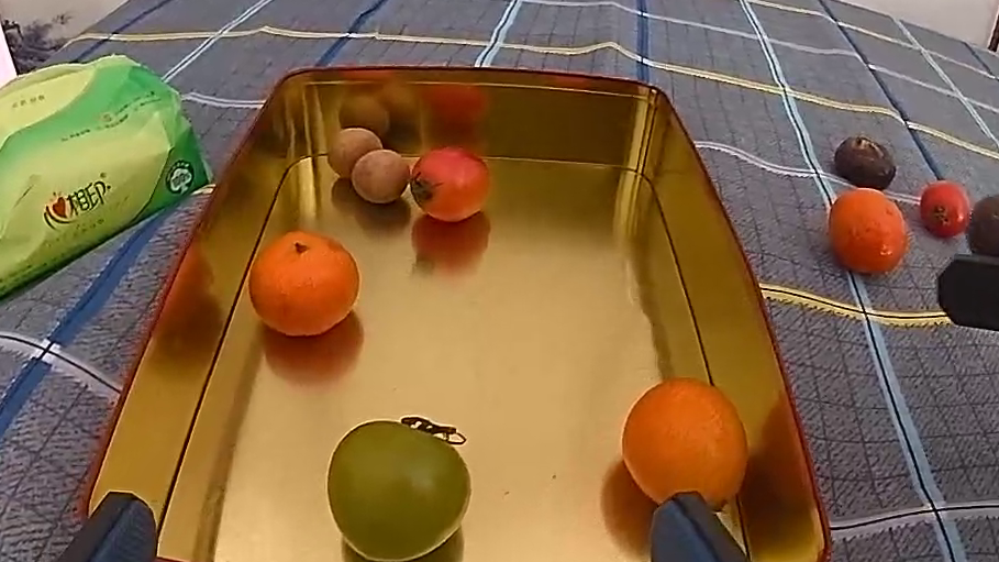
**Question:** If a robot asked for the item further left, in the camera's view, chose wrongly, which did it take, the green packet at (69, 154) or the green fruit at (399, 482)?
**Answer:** the green fruit

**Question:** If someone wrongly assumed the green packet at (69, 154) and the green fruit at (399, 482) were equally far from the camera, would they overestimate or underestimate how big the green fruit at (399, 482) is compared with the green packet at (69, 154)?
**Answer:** overestimate

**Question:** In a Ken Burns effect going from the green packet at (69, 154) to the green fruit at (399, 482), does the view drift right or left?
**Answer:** right

